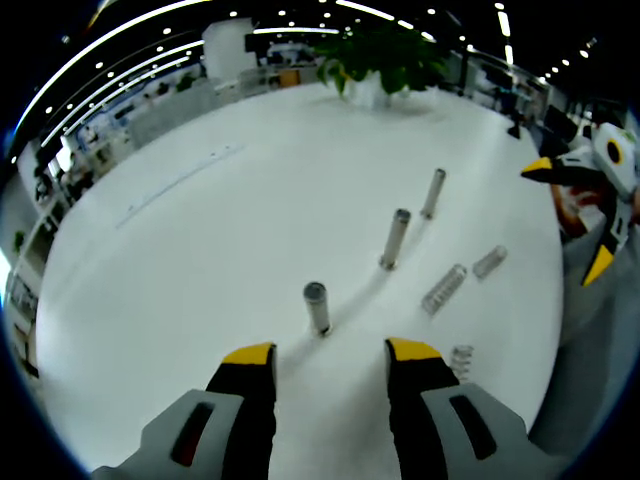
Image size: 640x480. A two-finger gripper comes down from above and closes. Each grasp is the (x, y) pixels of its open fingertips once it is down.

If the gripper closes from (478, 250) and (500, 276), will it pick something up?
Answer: Yes

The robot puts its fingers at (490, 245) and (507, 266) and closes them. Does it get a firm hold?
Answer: Yes

